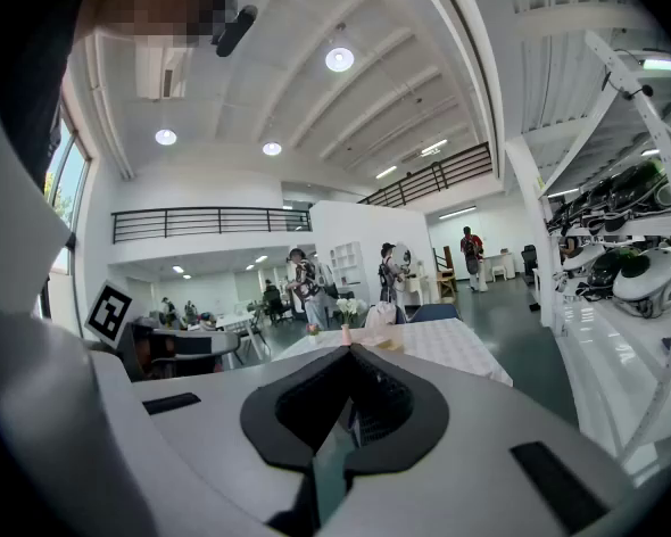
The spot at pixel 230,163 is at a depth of 456.4 centimetres.
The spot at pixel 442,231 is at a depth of 467.7 centimetres.
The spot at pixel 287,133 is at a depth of 489.0 centimetres.
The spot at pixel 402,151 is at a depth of 600.4 centimetres.
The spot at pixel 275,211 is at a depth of 530.1 centimetres.
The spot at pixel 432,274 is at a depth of 311.5 centimetres.
